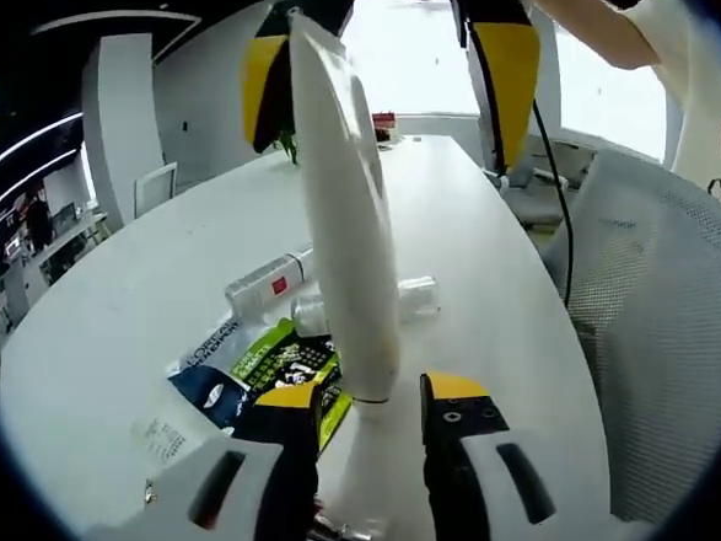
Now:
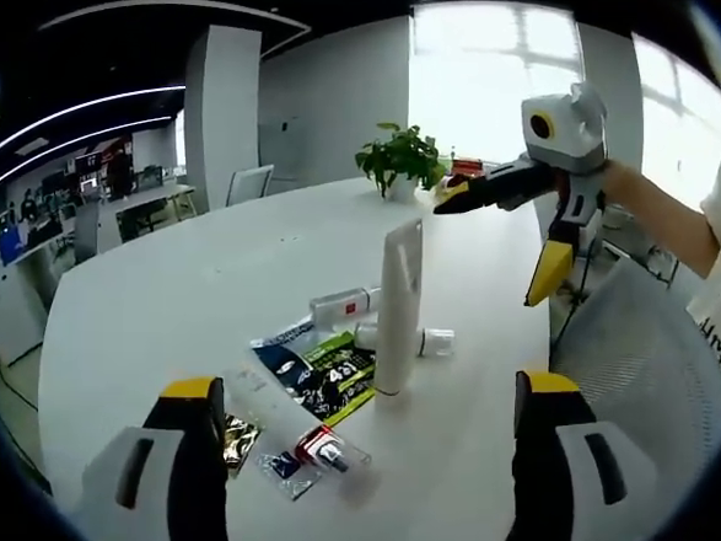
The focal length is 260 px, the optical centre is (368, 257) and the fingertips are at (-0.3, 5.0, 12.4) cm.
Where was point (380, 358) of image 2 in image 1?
[342, 342]
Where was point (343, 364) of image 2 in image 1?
[290, 368]
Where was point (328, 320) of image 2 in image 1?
[254, 309]
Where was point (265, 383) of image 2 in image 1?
[183, 436]
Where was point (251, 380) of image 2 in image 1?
[164, 436]
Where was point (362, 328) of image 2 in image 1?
[302, 308]
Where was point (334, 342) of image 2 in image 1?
[270, 338]
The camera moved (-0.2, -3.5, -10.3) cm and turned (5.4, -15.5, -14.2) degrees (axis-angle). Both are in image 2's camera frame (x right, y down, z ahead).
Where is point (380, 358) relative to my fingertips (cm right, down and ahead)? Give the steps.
Same point in image 1: (342, 342)
Lens distortion: too large to triangulate
Depth ~ 19.9 cm
Right of the camera ~ 1.0 cm
Down from the camera ~ 8.1 cm
Offset = (right, down, depth) - fingertips = (1.0, 8.1, 19.9) - (-0.3, 5.0, 12.4) = (1.3, 3.1, 7.5) cm
Between the fingers? no
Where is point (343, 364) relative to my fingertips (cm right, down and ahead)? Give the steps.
Same point in image 1: (290, 368)
Lens distortion: too large to triangulate
Depth ~ 28.1 cm
Right of the camera ~ -2.9 cm
Down from the camera ~ 12.3 cm
Offset = (right, down, depth) - fingertips = (-2.9, 12.3, 28.1) - (-0.3, 5.0, 12.4) = (-2.6, 7.3, 15.7) cm
Between the fingers? no
